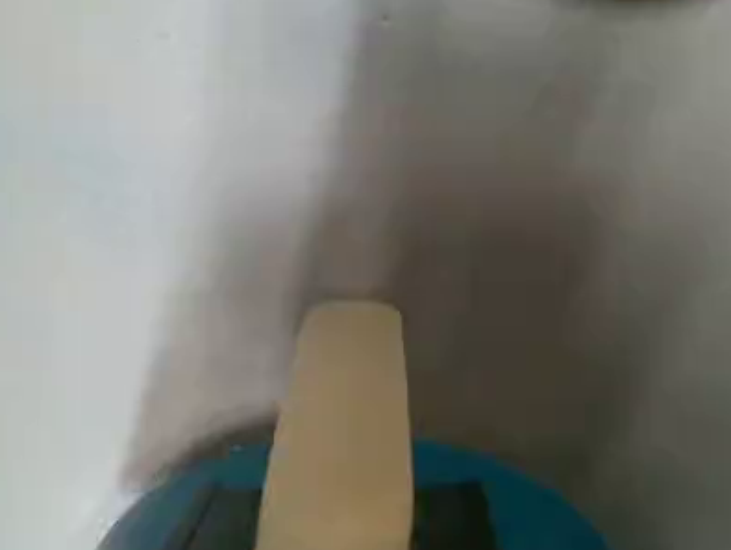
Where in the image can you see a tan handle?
(330, 467)

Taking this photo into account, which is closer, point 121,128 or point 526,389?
point 121,128

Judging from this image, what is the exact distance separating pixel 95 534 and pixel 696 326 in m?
0.251

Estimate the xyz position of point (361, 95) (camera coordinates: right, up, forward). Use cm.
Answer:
(-0.1, 5.2, 21.1)

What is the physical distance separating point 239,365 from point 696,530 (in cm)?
19.1

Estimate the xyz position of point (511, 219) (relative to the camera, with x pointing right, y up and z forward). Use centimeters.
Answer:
(4.6, 1.7, 22.5)

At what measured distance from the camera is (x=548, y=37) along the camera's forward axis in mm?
200

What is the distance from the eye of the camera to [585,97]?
0.206 metres

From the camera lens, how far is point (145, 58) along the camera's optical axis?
21.1 centimetres

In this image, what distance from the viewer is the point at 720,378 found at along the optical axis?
0.245m

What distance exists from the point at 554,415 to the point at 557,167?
3.69 inches

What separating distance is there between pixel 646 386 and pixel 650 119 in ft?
0.314

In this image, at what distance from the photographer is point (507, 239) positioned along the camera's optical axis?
0.228 meters

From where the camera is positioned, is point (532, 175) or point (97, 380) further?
point (97, 380)

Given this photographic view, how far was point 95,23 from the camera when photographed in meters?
0.207

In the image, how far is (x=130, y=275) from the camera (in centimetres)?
24.3

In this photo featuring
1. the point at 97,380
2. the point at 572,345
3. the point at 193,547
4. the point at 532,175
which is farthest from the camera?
the point at 97,380

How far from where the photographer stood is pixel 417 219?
0.745 feet
